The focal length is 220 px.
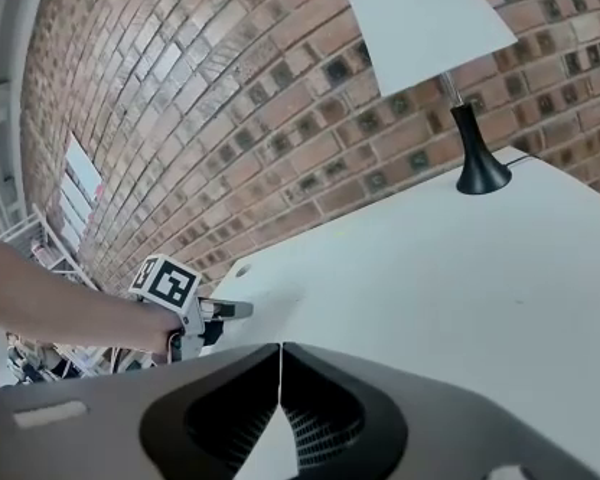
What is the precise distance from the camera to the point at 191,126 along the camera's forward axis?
1.672 ft

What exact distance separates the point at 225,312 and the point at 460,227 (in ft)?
1.239

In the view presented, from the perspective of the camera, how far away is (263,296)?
0.436m

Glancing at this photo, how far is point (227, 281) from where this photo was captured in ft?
2.031

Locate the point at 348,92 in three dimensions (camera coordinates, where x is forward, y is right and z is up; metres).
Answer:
(0.392, 0.102, 0.296)

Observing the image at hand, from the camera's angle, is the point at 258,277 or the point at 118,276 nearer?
the point at 258,277

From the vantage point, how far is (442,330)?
188 millimetres

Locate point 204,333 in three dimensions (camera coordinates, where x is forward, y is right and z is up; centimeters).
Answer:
(31.3, -15.1, -15.1)

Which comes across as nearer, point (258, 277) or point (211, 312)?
point (211, 312)

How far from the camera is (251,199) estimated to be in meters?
0.592

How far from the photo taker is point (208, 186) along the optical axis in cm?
60.5

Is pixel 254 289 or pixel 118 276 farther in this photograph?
pixel 118 276

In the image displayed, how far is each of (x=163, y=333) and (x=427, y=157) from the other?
22.73 inches

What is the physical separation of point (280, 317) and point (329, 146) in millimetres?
368

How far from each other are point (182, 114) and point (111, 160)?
1.471ft

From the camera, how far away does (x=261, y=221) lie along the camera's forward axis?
622 millimetres

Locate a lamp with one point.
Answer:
(424, 9)

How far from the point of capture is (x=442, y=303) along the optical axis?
0.211 meters
